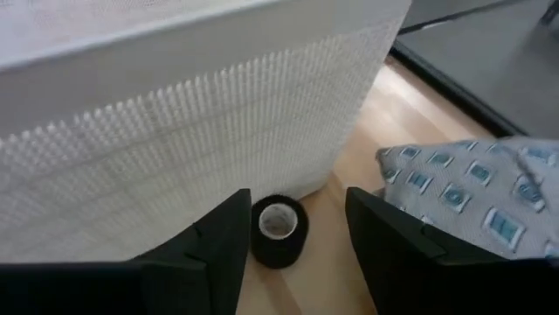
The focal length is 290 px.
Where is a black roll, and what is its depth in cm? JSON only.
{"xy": [280, 219], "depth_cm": 25.2}
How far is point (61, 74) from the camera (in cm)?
9.0
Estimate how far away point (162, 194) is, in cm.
17.1
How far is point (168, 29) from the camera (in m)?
0.095
